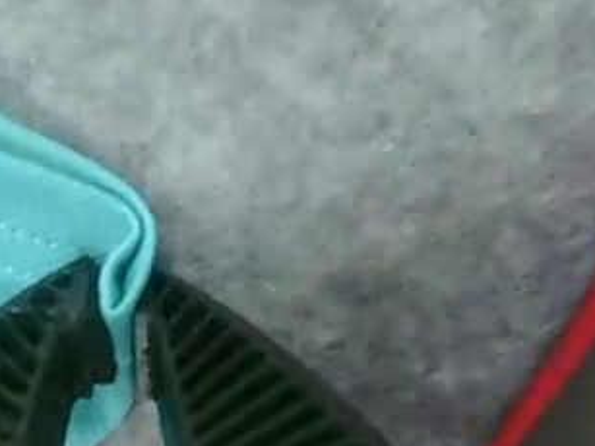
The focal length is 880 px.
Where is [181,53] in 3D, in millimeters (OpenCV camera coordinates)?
(-14, -21, 105)

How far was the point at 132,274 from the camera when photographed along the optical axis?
113 mm

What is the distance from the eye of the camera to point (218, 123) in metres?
0.109

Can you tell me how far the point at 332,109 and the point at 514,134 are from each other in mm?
23

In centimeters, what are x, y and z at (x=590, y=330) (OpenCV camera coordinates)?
(3.5, 1.3, 11.4)

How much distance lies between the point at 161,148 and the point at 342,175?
0.077 ft

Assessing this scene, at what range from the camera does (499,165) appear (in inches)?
4.60

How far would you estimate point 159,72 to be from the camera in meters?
0.105

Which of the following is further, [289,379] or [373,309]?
[373,309]

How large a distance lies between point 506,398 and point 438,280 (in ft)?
0.073

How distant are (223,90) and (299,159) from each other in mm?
13

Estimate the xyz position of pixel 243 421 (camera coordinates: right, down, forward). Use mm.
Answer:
(-6, 22, 98)

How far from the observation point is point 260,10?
0.104 metres

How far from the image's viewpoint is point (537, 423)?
112 millimetres

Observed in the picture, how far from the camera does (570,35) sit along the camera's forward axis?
0.111 metres

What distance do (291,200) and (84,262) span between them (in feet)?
0.092

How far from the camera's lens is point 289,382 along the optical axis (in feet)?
0.337

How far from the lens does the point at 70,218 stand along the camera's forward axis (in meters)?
0.109

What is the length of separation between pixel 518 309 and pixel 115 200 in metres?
0.057
